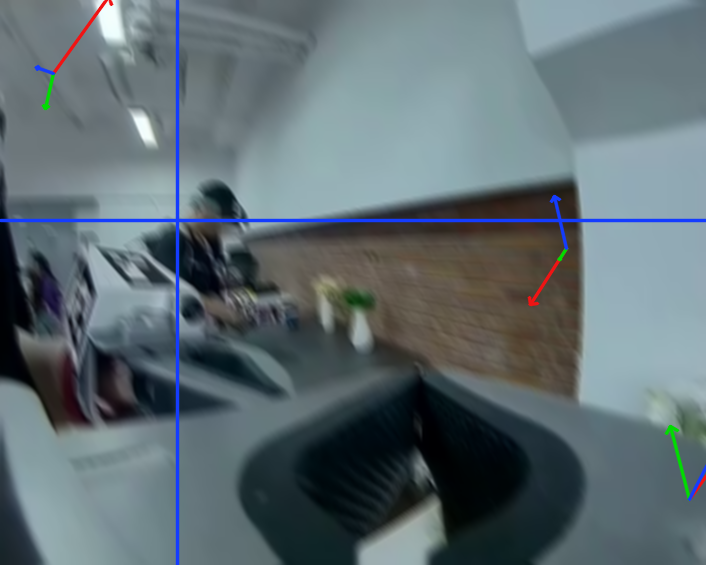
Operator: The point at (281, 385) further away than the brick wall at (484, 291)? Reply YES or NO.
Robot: NO
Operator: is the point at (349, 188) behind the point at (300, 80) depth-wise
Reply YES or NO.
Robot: NO
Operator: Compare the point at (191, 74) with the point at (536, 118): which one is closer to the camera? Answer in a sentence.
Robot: Between the point at (191, 74) and the point at (536, 118), the one more in the foreground is the point at (536, 118).
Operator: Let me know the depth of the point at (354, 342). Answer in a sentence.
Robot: By my estimate, the point at (354, 342) is 134.8 cm from the camera.
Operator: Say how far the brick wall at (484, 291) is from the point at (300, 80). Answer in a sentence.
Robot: The real-world distance between the brick wall at (484, 291) and the point at (300, 80) is approximately 180.1 cm.
